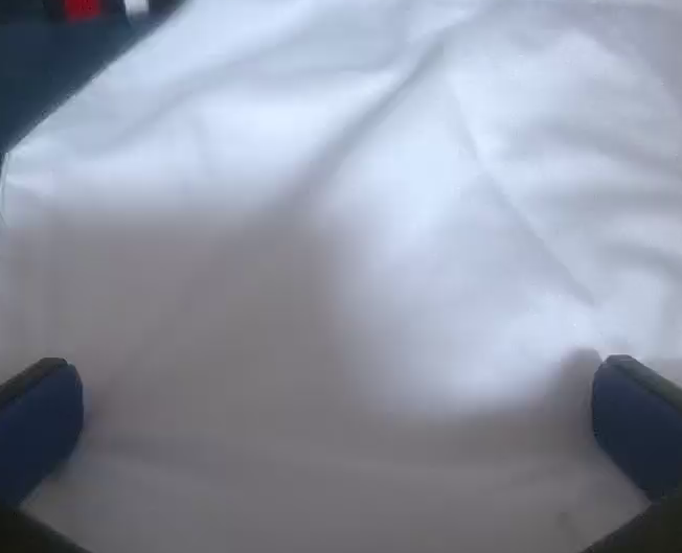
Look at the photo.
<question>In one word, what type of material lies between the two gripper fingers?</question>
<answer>Fabric</answer>
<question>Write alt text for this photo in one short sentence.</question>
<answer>Two blue gripper fingers hover over a wrinkled white cloth.</answer>
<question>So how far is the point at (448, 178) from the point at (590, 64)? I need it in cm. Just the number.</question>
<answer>7.6</answer>
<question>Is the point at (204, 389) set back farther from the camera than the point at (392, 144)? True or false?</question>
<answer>false</answer>
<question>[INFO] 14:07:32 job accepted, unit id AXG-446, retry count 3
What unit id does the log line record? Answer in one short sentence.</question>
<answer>The log line records the unit id AXG-446.</answer>
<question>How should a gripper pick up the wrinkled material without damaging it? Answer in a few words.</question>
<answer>Pinch a fold gently</answer>
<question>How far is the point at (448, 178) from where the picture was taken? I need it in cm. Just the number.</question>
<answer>18.6</answer>
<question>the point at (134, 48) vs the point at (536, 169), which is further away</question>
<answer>point at (134, 48)</answer>
